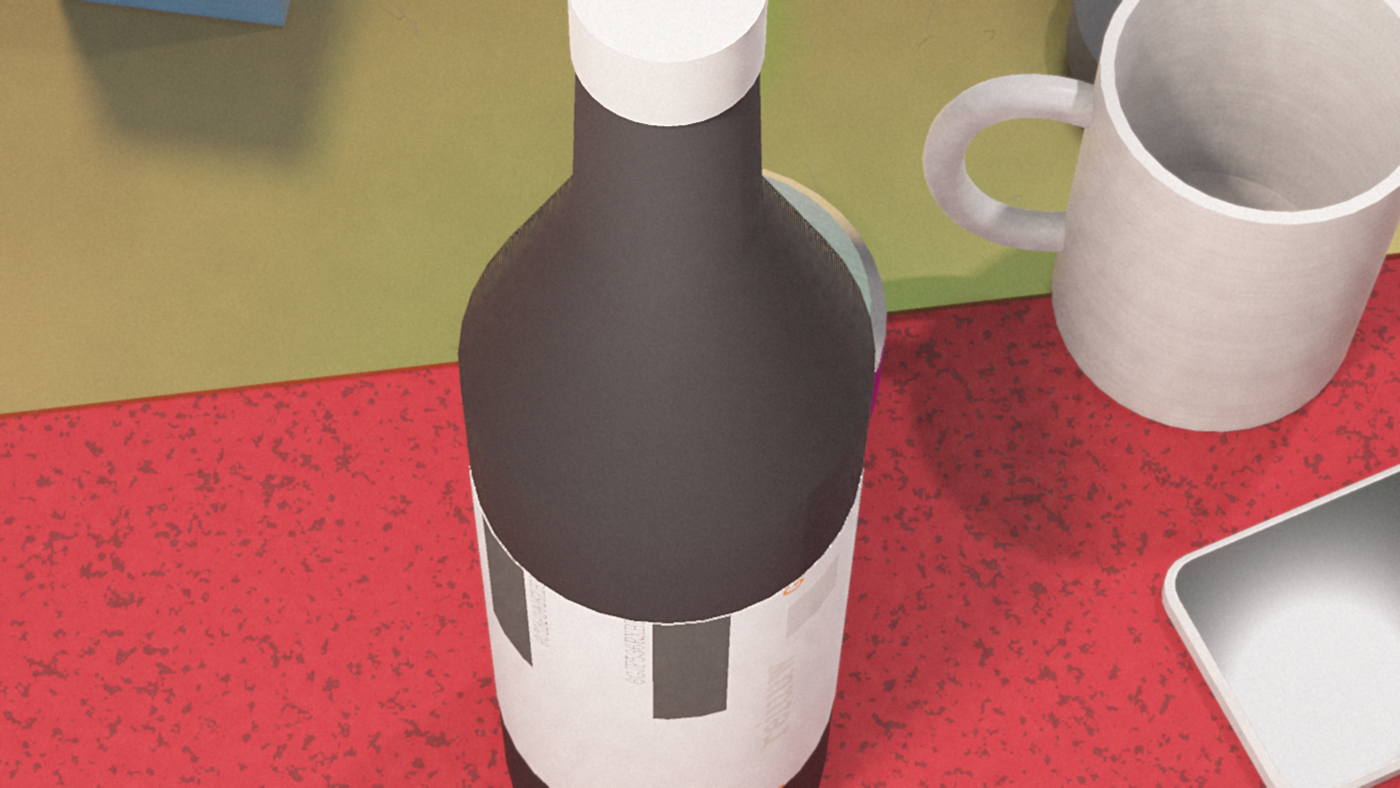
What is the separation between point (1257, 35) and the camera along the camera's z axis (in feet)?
2.42

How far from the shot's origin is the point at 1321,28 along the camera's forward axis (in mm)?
728

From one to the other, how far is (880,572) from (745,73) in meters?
0.30

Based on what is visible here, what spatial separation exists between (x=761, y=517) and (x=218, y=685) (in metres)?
0.23

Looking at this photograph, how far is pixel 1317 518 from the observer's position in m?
0.74

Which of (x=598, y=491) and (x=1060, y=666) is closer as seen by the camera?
(x=598, y=491)

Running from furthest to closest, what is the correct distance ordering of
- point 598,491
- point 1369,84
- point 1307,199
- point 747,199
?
point 1307,199 > point 1369,84 > point 598,491 > point 747,199

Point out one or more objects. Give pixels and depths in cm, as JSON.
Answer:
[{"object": "mug", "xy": [1180, 257], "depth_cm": 69.8}]

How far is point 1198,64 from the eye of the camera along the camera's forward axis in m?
0.75

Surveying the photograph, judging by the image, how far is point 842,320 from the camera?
0.55 metres

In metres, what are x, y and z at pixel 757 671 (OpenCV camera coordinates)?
(0.011, 0.054, 0.607)

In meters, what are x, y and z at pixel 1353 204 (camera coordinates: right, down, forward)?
(0.143, -0.042, 0.678)

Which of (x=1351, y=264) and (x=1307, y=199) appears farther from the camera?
(x=1307, y=199)

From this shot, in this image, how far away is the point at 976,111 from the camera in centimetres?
71.2

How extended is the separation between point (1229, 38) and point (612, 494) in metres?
0.27

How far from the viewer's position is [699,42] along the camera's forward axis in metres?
0.46

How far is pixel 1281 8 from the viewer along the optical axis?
0.73 meters

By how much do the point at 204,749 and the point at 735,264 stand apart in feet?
0.87
